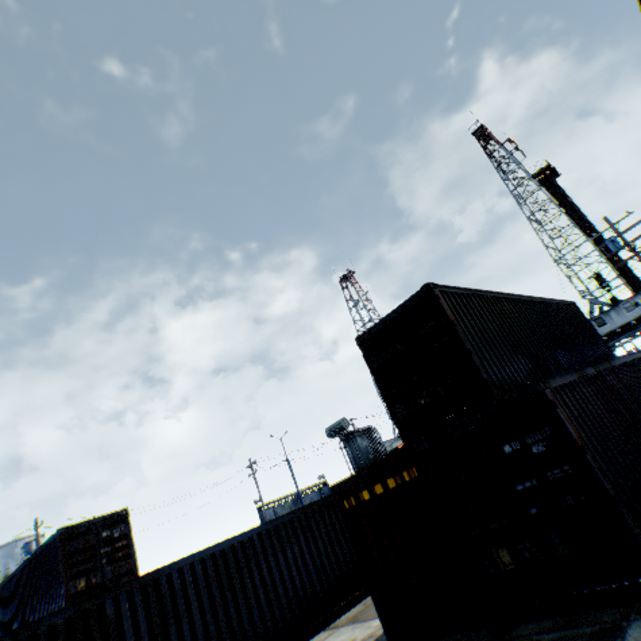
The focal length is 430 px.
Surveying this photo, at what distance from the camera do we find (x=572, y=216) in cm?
4578

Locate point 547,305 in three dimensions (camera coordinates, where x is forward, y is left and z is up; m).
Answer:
(15.61, -8.27, 0.65)

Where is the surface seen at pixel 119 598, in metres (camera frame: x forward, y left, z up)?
(10.00, 4.35, -5.94)

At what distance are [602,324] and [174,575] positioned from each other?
42.0 m

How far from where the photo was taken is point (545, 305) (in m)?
15.4

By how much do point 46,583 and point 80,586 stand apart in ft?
8.75

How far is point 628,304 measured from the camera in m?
38.5

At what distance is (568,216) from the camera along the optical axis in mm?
46034

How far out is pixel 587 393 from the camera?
8.21 m

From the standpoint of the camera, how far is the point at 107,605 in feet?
32.2

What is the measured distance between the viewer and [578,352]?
48.2ft

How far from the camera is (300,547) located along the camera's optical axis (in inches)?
525

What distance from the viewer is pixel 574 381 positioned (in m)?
8.10

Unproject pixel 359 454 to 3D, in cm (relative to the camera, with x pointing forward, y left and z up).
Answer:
(2973, -264, -870)
